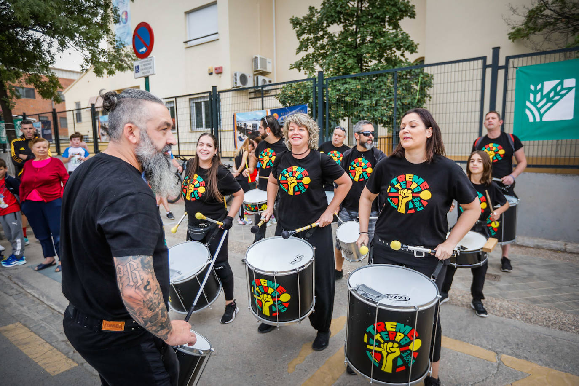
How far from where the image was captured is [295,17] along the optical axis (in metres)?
9.80

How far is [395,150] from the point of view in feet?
8.04

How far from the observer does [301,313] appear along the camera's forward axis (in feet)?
8.20

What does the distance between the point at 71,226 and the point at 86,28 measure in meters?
8.83

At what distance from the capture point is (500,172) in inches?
183

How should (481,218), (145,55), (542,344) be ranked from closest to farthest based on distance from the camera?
1. (542,344)
2. (481,218)
3. (145,55)

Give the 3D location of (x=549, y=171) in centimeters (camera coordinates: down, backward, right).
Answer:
(-37, -561, 449)

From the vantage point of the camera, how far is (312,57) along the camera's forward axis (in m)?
9.62

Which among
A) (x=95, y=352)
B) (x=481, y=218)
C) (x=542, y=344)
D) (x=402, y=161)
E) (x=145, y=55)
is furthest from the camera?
(x=145, y=55)

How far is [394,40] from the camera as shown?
8.64 metres

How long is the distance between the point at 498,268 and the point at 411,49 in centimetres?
664

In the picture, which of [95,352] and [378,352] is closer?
[95,352]

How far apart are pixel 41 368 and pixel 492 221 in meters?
4.89

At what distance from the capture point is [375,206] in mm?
4078

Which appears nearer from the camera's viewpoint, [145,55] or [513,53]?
[145,55]

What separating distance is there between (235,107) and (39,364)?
7.62 m

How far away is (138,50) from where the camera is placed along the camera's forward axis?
15.6ft

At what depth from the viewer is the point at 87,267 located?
4.33 feet

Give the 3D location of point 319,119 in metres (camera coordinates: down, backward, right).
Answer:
(-1.70, -7.45, 0.69)

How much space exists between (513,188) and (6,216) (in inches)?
304

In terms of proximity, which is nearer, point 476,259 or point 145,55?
point 476,259

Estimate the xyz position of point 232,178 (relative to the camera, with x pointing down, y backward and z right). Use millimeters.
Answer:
(-146, -3268, -570)

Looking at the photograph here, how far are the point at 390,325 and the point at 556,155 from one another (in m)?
5.48
